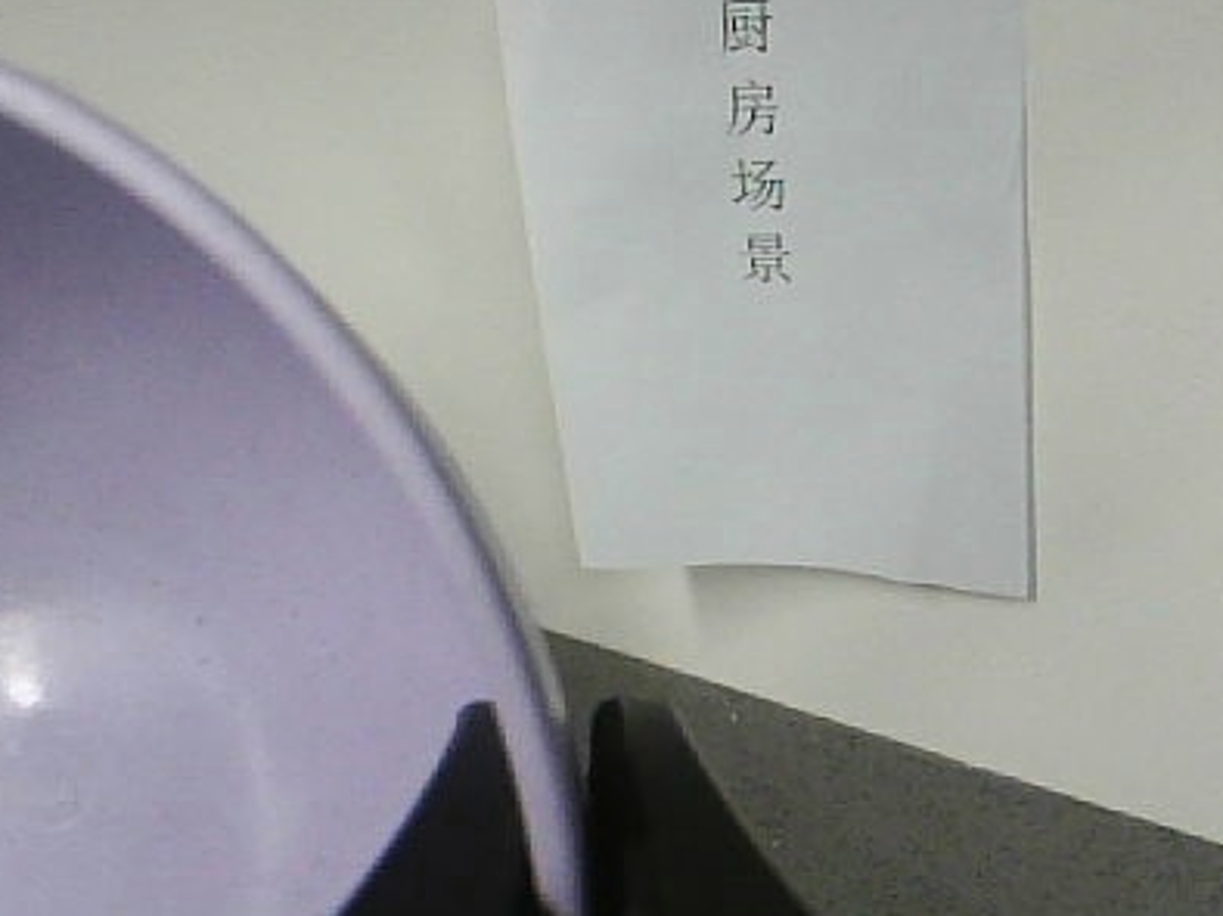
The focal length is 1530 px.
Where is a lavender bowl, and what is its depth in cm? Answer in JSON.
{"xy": [48, 610], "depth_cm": 17.8}
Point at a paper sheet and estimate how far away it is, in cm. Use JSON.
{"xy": [771, 107], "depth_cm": 62.2}
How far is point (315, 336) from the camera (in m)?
0.11
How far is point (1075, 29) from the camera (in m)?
0.55
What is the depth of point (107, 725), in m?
0.18
